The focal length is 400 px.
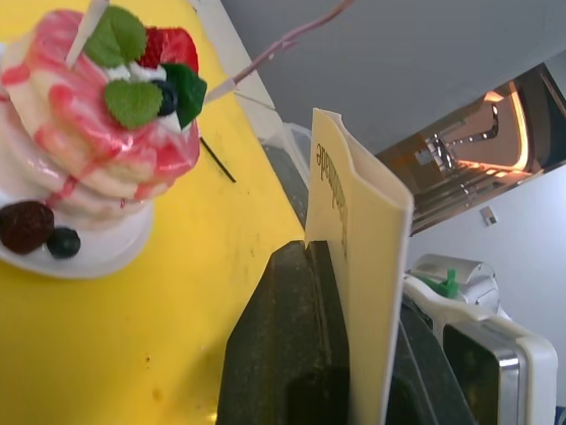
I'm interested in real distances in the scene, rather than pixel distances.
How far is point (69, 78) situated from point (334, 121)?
110 millimetres

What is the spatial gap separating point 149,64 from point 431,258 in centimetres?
22.1

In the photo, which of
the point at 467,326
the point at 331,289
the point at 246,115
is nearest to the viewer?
the point at 331,289

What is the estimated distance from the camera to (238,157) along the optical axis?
0.42m

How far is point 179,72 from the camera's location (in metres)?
0.17

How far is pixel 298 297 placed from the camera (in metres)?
0.07

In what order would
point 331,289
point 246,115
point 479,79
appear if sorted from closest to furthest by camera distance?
point 331,289
point 246,115
point 479,79

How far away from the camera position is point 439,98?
85.1cm

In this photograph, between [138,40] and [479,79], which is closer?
[138,40]

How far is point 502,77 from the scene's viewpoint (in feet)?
2.69

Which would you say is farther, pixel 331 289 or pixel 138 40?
pixel 138 40

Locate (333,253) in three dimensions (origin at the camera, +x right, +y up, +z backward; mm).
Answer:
(9, -7, -70)

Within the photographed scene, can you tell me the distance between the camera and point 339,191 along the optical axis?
2.55 inches

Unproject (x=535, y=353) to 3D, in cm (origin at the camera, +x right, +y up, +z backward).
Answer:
(9.9, -5.5, -15.4)

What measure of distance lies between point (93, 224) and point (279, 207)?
0.916 ft

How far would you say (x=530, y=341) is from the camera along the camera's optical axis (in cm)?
15.9

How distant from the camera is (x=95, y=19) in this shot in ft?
0.44

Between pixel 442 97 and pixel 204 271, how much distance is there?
2.476 ft

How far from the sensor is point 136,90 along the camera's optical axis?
5.81 inches

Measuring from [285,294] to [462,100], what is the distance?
91.1 cm

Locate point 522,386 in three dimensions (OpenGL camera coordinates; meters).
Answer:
(0.095, -0.069, -0.155)

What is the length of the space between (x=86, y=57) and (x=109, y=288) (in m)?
0.11
